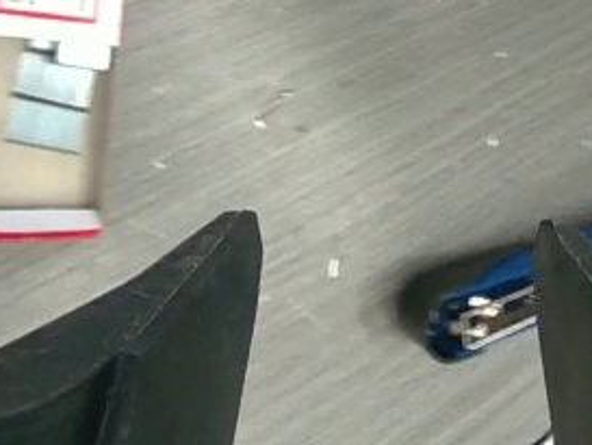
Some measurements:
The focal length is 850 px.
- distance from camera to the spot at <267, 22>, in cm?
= 27
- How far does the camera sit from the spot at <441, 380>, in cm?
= 33
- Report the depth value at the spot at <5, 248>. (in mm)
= 252
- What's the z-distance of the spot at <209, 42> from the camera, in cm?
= 26
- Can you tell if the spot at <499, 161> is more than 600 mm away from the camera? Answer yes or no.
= No.
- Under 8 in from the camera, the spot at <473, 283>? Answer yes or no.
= No.
